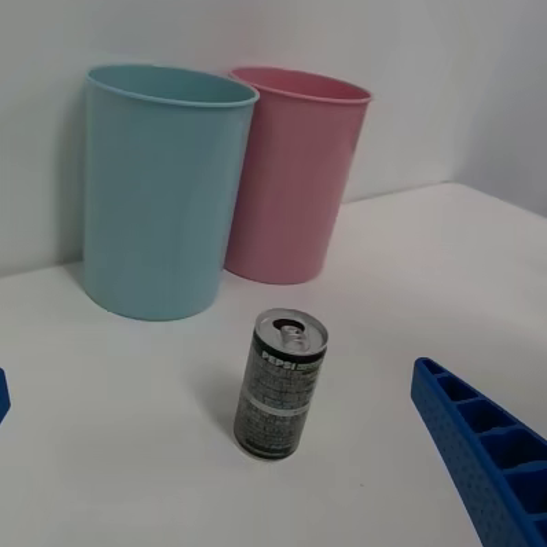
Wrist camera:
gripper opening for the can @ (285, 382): 0.052 metres
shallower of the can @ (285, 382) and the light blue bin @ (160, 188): the can
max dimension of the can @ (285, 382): 0.112 metres
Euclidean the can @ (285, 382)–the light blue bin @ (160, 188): 0.205 metres
